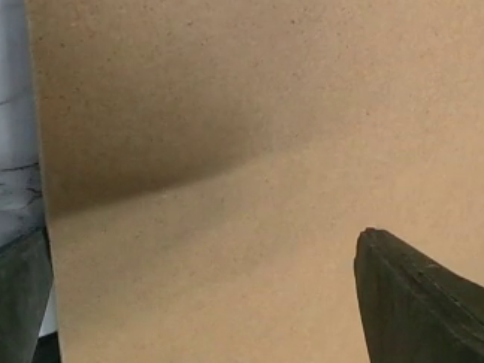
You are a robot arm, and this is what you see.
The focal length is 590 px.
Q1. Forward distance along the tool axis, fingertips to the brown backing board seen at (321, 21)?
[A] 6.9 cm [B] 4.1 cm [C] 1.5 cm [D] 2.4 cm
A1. B

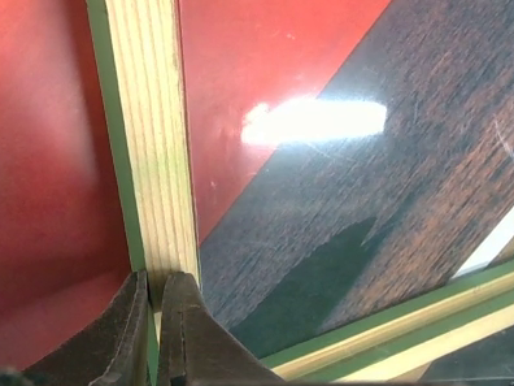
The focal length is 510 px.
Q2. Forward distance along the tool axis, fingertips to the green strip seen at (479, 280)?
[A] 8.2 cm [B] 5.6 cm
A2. B

